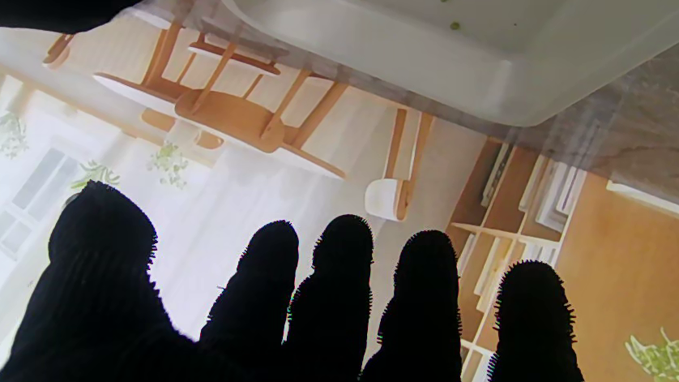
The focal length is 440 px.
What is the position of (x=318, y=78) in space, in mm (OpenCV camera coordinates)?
(-28, -148, 581)

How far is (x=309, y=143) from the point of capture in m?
0.55

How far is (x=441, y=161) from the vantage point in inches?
20.55

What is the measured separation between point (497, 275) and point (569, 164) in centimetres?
14.9

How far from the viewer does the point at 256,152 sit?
21.76 inches

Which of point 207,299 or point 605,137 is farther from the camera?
point 207,299

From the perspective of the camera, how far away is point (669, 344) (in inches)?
17.09

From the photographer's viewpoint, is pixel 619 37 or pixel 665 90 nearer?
pixel 619 37

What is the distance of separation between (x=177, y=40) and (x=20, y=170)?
0.969 feet

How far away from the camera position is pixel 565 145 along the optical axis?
450mm

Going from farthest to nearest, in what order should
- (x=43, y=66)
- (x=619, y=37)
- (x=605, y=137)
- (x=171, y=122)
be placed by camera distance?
(x=43, y=66) > (x=171, y=122) > (x=605, y=137) > (x=619, y=37)

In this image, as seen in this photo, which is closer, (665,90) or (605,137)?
(665,90)

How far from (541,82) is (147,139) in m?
0.50

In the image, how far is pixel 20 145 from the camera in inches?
24.40

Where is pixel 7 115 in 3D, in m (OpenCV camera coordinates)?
(-0.505, -0.115, 0.634)

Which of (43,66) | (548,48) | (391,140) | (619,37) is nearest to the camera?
(619,37)

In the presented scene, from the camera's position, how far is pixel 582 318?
17.63 inches

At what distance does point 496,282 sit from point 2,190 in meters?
0.67

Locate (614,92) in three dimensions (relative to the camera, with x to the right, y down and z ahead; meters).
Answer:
(0.181, -0.065, 0.304)

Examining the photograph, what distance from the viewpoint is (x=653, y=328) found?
440mm

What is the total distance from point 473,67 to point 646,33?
5.91 inches

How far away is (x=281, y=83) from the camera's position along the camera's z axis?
1.937 feet

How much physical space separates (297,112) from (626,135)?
35.1 centimetres
